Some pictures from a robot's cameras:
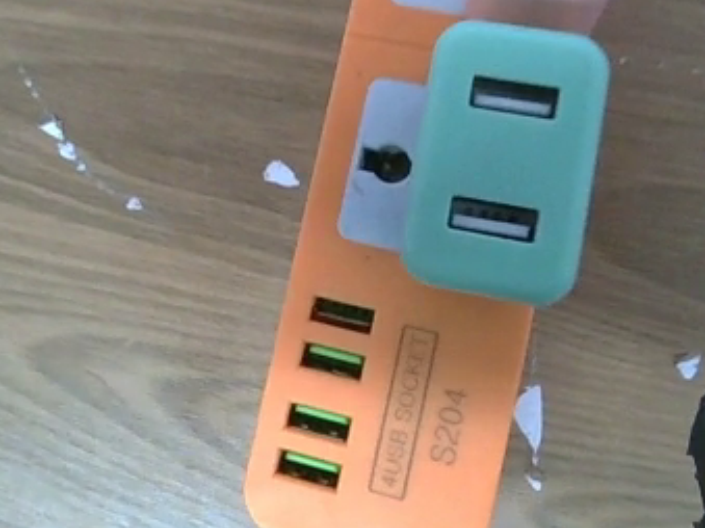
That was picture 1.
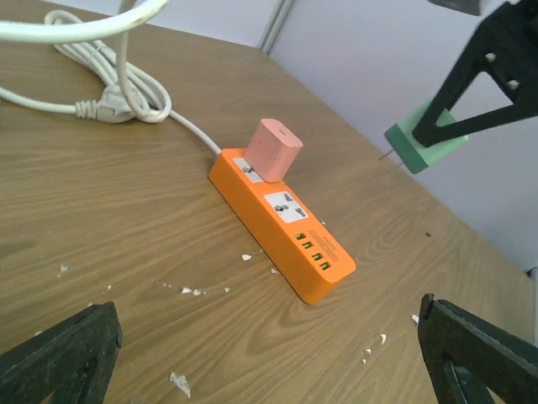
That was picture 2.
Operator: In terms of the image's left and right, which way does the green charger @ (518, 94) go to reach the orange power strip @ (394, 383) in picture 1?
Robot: left
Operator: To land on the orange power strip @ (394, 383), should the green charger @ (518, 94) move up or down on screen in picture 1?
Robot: down
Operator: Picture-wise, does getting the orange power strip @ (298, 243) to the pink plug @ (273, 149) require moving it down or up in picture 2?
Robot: up
